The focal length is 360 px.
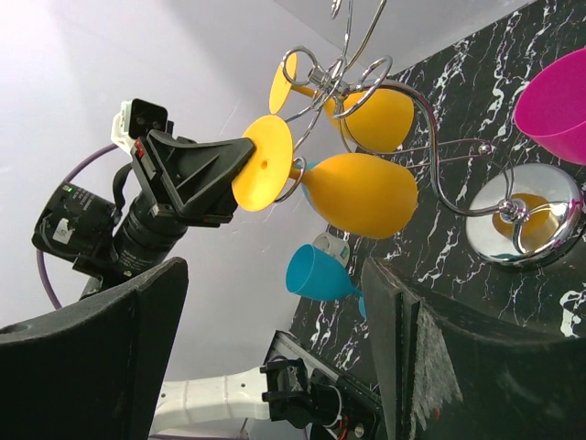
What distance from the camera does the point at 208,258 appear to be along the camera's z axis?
0.821m

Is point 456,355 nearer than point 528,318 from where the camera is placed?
Yes

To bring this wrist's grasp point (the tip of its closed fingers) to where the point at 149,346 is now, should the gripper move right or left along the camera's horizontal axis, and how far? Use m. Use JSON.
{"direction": "left", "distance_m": 0.035}

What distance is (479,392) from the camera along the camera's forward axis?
60mm

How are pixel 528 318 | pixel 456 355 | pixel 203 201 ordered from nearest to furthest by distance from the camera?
1. pixel 456 355
2. pixel 203 201
3. pixel 528 318

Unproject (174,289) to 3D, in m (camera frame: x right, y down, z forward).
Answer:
(-0.044, 0.024, 0.132)

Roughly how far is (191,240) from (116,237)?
446mm

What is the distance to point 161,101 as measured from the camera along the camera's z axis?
2.521ft

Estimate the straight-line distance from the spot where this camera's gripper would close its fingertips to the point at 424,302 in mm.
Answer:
71

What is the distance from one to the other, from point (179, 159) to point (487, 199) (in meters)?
0.409

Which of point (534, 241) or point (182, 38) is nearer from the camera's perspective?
point (534, 241)

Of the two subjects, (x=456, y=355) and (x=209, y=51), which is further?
(x=209, y=51)

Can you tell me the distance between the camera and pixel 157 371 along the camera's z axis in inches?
4.50

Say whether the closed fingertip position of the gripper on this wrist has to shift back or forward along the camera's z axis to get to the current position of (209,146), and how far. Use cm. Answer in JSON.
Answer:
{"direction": "forward", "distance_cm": 15.7}

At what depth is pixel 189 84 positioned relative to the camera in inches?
31.12

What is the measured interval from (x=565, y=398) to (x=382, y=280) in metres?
0.072

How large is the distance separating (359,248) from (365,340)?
0.647ft

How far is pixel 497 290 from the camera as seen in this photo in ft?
1.491

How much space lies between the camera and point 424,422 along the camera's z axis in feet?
0.273

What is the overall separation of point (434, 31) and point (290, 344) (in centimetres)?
76.2

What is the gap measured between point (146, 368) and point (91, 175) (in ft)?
2.385

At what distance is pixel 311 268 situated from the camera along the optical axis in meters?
0.548

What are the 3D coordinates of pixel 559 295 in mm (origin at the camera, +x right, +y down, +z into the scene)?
(292, 79, 391)

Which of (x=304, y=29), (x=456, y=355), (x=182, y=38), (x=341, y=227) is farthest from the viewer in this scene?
(x=304, y=29)

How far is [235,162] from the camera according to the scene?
289 mm

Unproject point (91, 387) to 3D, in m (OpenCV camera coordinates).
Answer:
(-0.043, 0.035, 0.076)

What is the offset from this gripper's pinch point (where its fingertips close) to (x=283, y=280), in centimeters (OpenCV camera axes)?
(-1.7, 12.4, 75.1)
